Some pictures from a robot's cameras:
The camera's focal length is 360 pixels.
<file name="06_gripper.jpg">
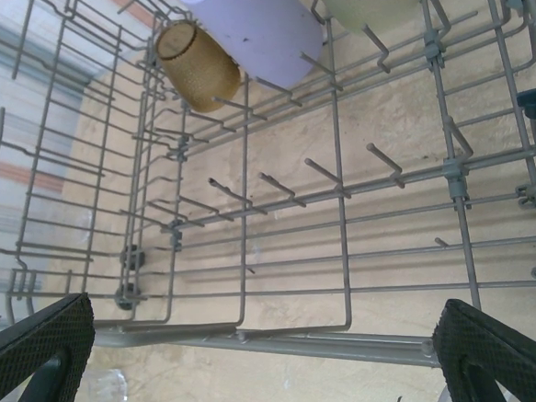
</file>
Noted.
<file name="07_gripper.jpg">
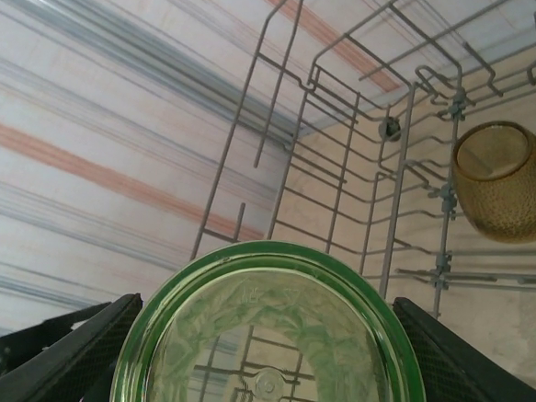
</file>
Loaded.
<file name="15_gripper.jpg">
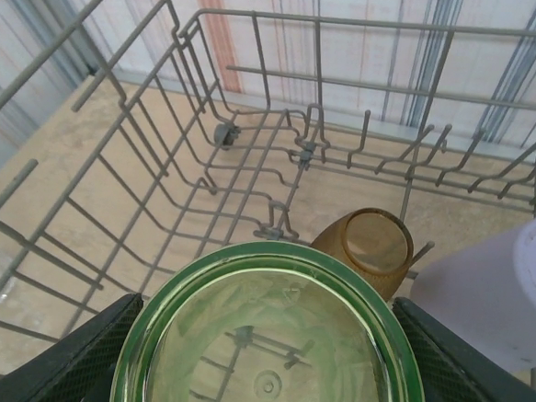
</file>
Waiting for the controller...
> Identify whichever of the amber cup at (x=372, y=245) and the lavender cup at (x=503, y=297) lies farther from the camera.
the amber cup
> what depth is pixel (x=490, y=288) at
18.8 cm
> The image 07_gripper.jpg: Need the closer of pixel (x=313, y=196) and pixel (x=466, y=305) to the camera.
pixel (x=466, y=305)
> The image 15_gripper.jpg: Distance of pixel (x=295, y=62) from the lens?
46.7 cm
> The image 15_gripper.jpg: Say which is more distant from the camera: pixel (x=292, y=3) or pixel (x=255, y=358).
pixel (x=292, y=3)
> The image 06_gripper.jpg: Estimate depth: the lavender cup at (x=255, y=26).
29.2 cm
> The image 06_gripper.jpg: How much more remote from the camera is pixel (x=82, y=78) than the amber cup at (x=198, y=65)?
48.3 cm
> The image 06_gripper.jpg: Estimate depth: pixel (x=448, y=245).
27.5 cm
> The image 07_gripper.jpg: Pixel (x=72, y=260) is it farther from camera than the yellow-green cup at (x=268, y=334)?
yes
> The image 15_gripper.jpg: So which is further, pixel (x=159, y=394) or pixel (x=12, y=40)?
pixel (x=12, y=40)
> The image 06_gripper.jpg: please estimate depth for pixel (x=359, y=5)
28.2 cm
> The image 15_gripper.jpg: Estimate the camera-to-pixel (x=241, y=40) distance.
47.1 cm
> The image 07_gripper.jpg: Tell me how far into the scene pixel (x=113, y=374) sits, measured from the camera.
7.8 cm
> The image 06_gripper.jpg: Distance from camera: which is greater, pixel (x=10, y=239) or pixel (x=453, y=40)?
pixel (x=10, y=239)
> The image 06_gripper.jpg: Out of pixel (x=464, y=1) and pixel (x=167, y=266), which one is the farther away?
pixel (x=167, y=266)
